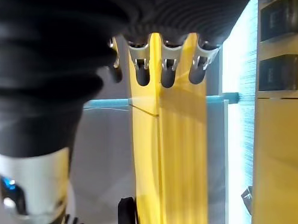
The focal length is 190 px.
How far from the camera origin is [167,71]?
17.1 centimetres

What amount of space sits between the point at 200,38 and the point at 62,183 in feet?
0.346

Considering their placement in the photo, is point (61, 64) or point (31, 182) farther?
point (31, 182)

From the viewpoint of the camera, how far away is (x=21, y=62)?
59mm

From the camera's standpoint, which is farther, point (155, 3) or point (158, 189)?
point (158, 189)

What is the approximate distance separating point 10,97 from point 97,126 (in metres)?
0.801

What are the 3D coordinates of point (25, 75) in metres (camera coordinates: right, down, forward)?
(-0.043, -0.013, 0.065)

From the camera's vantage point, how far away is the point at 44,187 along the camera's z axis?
90 millimetres

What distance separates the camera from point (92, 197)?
0.868 metres

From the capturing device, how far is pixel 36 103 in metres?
0.074

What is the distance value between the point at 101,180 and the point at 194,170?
74.6cm

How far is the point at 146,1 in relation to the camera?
71 mm

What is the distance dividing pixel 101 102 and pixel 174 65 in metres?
0.728

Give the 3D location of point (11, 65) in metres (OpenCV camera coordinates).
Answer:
(-0.049, -0.016, 0.067)

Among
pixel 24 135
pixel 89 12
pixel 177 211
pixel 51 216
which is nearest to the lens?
pixel 89 12

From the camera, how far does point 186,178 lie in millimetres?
226

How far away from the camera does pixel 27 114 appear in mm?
81

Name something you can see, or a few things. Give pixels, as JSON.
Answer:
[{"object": "yellow shelf", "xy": [297, 163]}]
